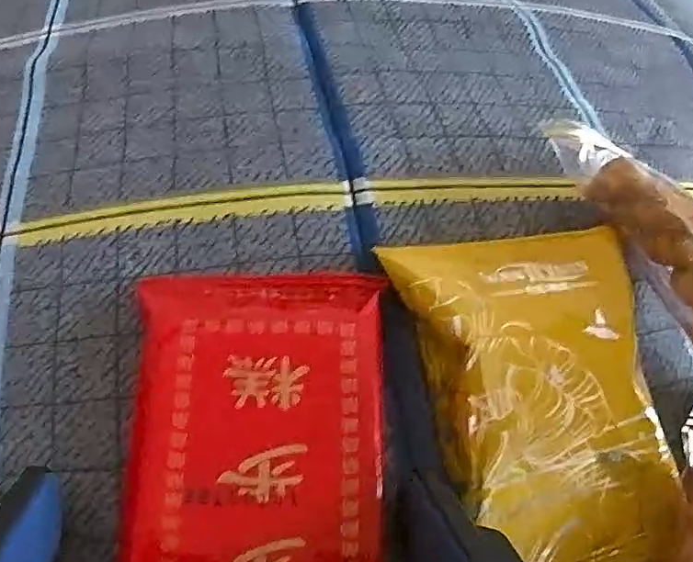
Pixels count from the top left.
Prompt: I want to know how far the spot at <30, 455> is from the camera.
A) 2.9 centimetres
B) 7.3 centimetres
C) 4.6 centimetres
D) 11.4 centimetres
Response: D

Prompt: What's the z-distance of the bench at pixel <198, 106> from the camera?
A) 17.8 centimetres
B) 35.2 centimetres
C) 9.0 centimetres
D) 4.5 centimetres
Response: A

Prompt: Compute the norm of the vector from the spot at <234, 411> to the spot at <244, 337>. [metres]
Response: 0.017 metres

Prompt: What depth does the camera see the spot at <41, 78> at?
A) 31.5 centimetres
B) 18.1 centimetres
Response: B

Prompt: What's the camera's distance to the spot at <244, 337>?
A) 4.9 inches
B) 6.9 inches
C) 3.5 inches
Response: A

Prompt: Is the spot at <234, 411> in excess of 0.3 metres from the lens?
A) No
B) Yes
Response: A

